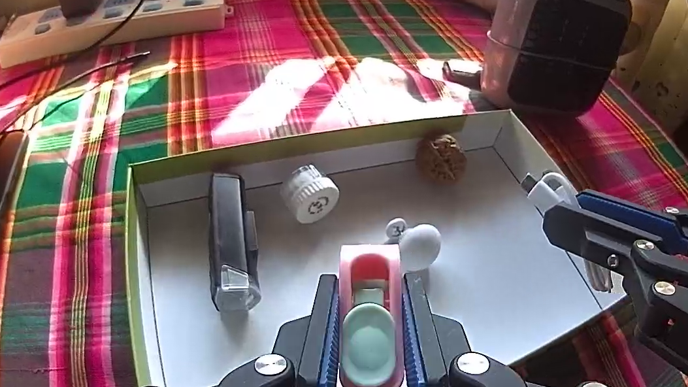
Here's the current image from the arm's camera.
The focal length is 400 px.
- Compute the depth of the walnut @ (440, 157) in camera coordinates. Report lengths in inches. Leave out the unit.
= 9.2
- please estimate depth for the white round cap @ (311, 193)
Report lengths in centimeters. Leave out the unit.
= 19.7
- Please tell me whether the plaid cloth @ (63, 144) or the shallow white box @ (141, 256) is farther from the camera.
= plaid cloth
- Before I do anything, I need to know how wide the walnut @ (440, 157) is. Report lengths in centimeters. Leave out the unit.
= 2.9
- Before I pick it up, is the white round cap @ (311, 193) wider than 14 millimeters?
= yes
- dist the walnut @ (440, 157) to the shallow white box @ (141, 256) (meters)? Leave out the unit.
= 0.172
